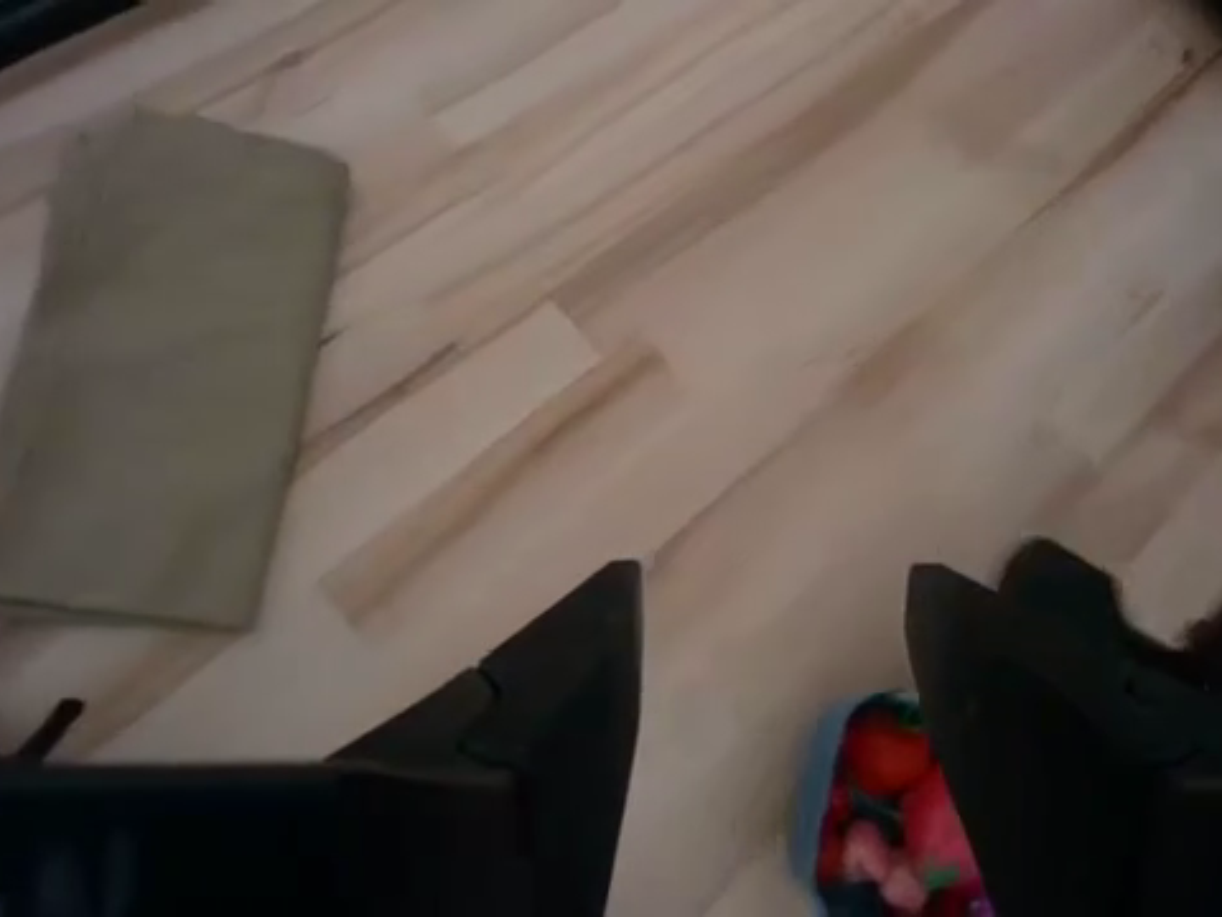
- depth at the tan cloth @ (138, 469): 36 cm
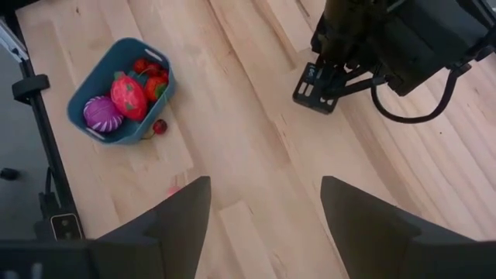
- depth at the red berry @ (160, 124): 39 cm
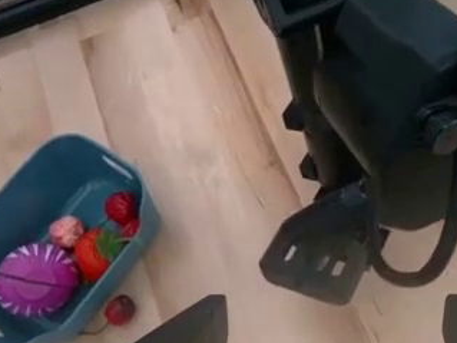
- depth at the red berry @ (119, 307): 35 cm
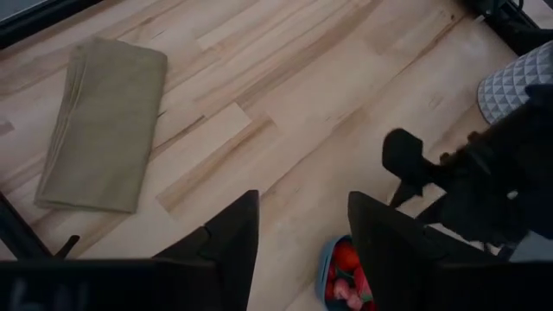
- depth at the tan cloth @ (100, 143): 37 cm
